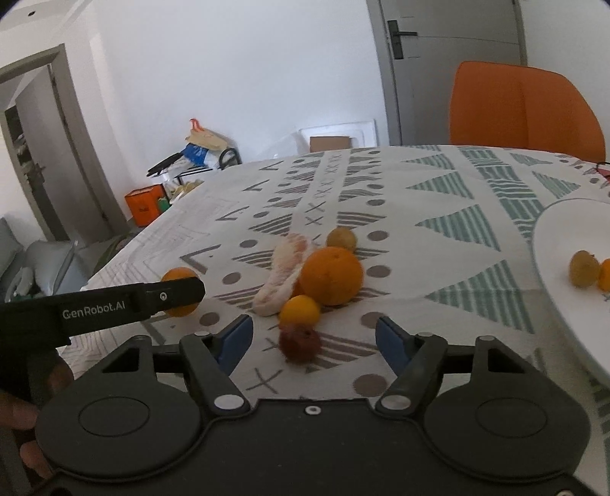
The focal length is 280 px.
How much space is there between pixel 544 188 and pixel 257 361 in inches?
14.44

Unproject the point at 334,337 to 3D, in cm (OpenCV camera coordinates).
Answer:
(1.3, 5.5, 17.7)

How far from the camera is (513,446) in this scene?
3.5cm

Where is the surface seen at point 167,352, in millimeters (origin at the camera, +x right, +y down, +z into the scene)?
(-47, 32, 79)

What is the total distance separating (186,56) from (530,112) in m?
1.974

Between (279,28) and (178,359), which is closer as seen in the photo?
(178,359)

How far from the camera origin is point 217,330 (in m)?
0.201

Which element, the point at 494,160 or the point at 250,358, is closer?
the point at 250,358

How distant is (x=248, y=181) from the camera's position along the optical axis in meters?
0.444

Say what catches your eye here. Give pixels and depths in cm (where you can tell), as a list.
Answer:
- yellow-green fruit (342, 239): 23.1 cm
- green fruit (583, 268)
- small reddish fruit (300, 342): 15.8 cm
- orange chair (522, 109): 51.8 cm
- peeled pomelo segment (284, 275): 21.5 cm
- white plate (553, 244): 15.4 cm

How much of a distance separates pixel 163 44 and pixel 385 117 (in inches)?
64.81

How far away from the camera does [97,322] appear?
98mm

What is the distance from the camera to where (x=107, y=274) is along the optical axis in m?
0.303

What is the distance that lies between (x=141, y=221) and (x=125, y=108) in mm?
1062

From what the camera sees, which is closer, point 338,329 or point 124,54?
point 338,329

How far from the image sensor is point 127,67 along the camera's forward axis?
1545 millimetres

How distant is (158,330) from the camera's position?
20.9 centimetres

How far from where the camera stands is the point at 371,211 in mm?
280
